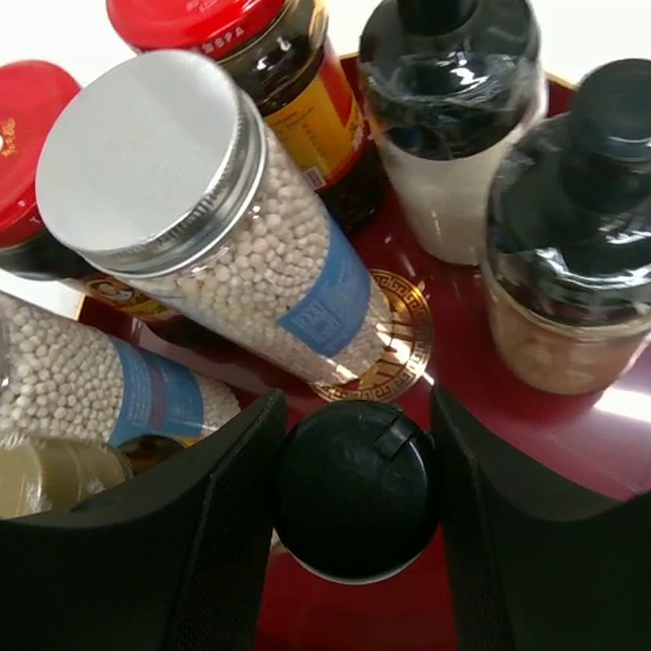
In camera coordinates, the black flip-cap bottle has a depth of 11.4 centimeters.
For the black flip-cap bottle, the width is 3.6 centimeters.
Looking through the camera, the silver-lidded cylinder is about 12.5 centimeters away.
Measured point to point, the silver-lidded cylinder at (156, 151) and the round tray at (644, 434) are 20.4 centimeters apart.
